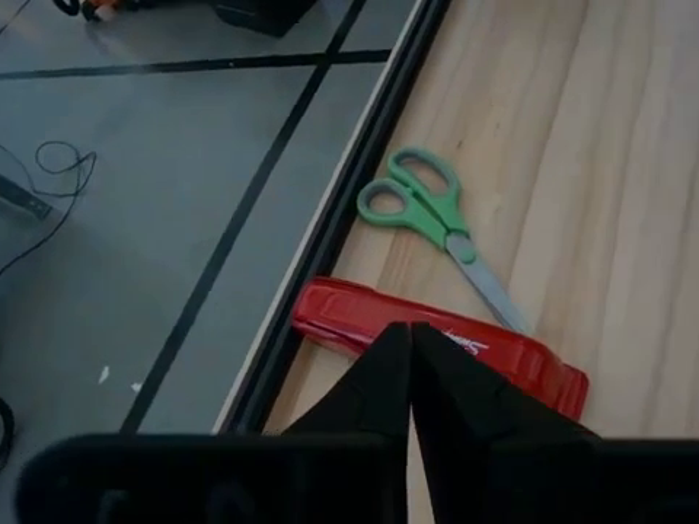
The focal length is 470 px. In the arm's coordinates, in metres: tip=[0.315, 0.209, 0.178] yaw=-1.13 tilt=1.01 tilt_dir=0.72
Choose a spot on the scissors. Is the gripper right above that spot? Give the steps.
Scissors: pixel (431, 216)
Going straight down, the gripper lands at: (532, 482)
Gap right in the picture ≈ -0.036 m
Gap up in the picture ≈ 0.179 m
Picture right, in the arm's axes = (cos(yaw), sin(yaw)) = (cos(-1.13), sin(-1.13)) = (0.427, -0.904)
Picture up, in the arm's axes = (-sin(yaw), cos(yaw)) = (0.904, 0.427)
Move = gap right × picture right + gap up × picture up = -0.036 × (0.427, -0.904) + 0.179 × (0.904, 0.427) = (0.146, 0.109) m
Goal = tip + move = (0.315, 0.209) + (0.146, 0.109) = (0.461, 0.318) m
Distance to move = √(0.146² + 0.109²) = 0.182 m
Lined up (within 0.02 m)? 0.182 ≥ 0.02, so no
